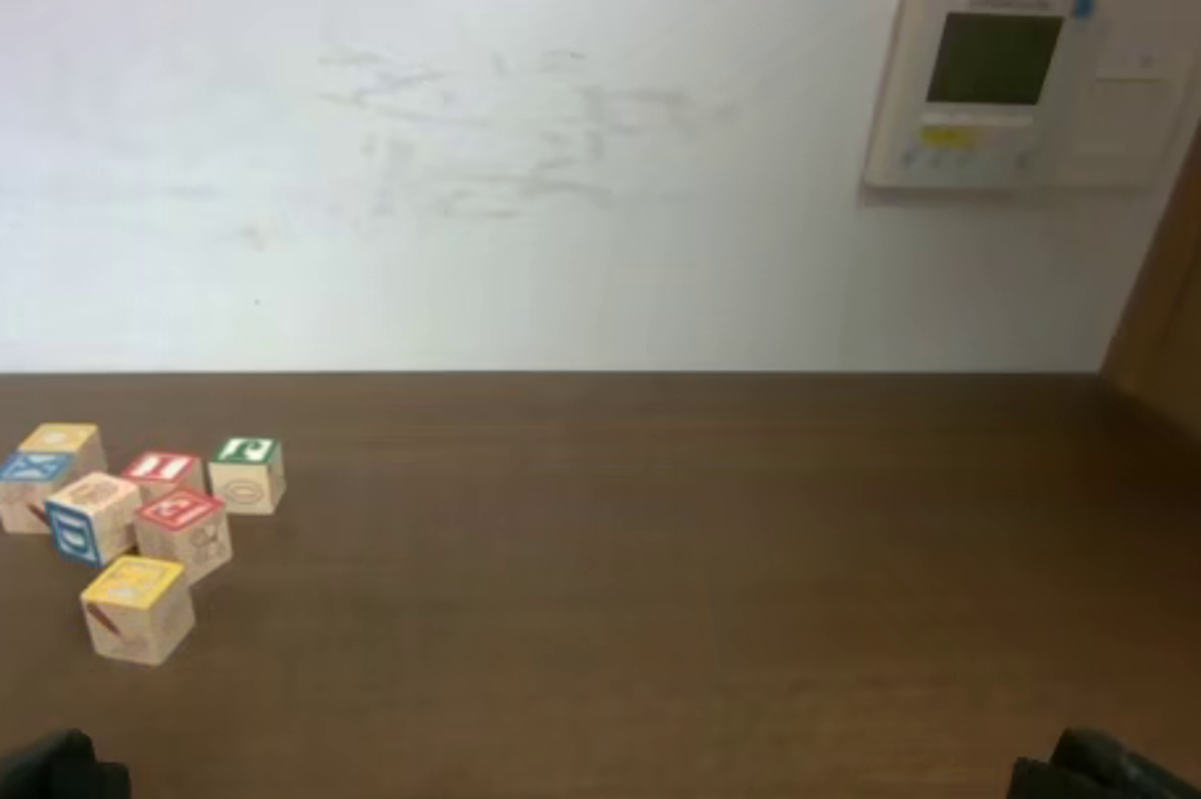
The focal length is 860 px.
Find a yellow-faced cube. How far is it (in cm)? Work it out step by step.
Position in the image: (140, 613)
Edges: (137, 558), (137, 661)
Apparent size = 661 - 558 = 103 px
Real size ≈ 4.2 cm
Distance from the camera = focal length * real size / apparent size = 860 * 4.2 / 103 = 35.1 cm
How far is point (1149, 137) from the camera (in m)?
0.60
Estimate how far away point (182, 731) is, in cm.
32.1
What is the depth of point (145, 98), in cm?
52.1
